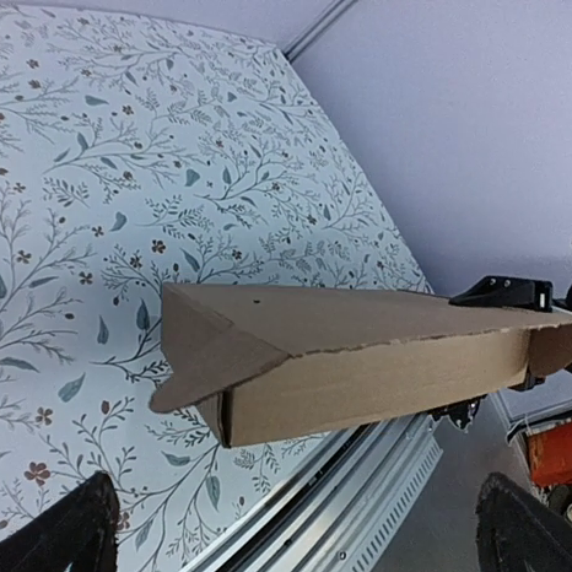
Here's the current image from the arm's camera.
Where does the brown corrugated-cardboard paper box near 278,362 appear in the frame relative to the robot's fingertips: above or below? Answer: above
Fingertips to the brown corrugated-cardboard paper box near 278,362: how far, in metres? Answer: ~0.069 m
